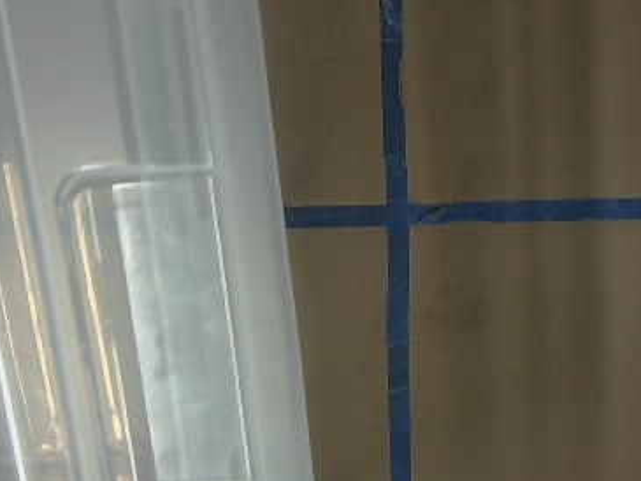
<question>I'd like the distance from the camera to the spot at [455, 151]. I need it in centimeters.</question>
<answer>36.1cm</answer>
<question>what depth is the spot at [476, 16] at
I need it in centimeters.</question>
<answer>34.9cm</answer>
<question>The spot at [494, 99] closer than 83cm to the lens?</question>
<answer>yes</answer>
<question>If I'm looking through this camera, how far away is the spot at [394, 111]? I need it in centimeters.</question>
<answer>35.9cm</answer>
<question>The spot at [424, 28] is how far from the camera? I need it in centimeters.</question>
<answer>35.2cm</answer>
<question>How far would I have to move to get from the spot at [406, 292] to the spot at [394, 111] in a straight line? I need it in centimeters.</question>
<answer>8.2cm</answer>
